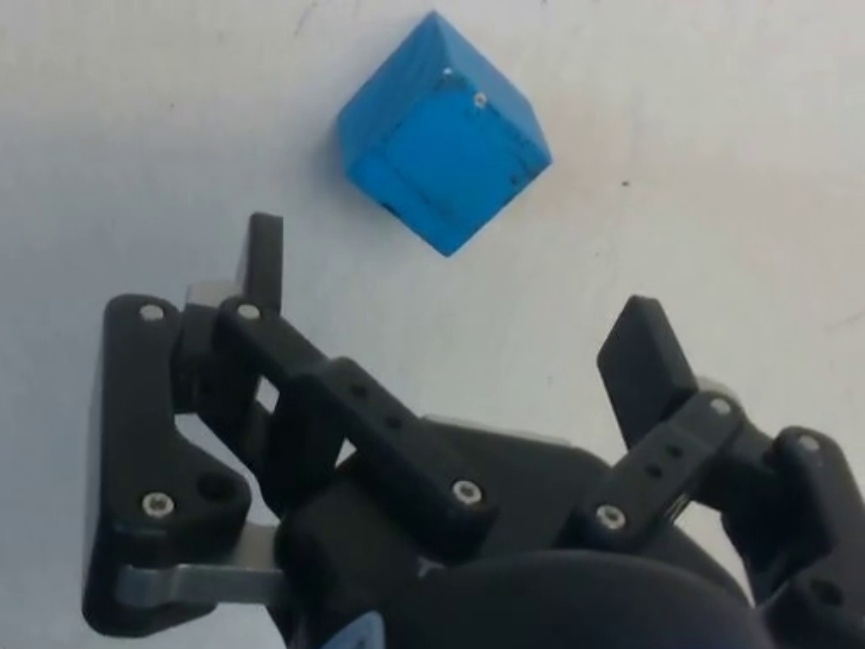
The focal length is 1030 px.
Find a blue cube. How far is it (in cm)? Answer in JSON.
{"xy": [441, 136], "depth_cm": 32.6}
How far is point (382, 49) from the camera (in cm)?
36.1
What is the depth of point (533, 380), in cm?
45.7
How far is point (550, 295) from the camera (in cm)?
42.8
